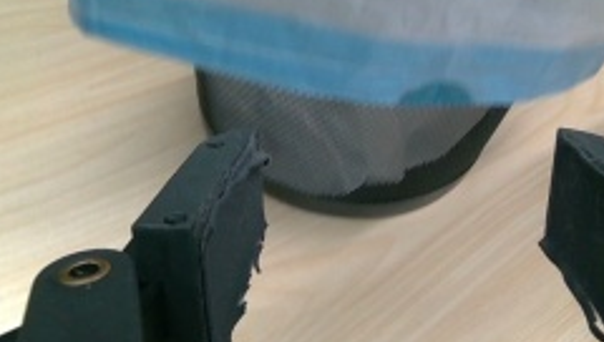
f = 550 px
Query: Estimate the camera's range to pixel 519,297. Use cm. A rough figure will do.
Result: Somewhere near 29 centimetres.
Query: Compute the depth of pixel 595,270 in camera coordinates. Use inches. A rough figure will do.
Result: I'd estimate 3 inches.
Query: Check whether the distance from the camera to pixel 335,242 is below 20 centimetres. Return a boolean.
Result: false
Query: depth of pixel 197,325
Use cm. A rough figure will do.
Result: About 8 centimetres from the camera.
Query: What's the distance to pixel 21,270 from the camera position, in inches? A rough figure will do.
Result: That's 11 inches.
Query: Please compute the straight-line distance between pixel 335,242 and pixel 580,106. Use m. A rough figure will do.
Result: Around 0.23 metres.
